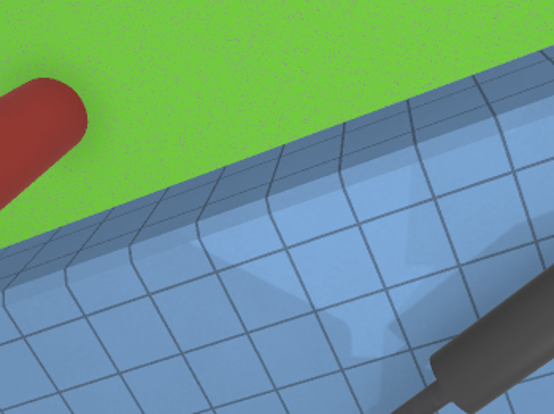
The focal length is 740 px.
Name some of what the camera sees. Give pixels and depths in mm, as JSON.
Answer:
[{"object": "plug", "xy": [518, 337], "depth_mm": 103}]

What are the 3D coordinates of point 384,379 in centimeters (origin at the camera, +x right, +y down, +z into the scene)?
(1.8, 2.9, 12.1)

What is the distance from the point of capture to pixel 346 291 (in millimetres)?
115

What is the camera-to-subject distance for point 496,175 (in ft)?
0.344

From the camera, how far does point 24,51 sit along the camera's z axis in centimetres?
86.2

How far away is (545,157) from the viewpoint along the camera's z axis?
0.338 ft

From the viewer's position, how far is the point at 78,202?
3.054 ft

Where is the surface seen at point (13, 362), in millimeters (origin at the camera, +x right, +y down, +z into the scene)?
(-44, 26, 128)

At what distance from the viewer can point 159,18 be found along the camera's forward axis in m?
0.829

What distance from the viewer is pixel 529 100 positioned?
0.104m

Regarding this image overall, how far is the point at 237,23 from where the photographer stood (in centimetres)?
82.0
